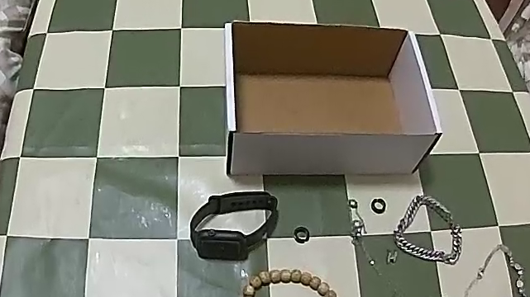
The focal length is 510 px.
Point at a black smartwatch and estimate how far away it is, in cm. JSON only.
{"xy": [220, 244], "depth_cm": 39.8}
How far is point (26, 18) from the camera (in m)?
0.604
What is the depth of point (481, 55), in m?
0.529
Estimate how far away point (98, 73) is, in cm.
51.5
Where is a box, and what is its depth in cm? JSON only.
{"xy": [321, 99], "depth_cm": 49.4}
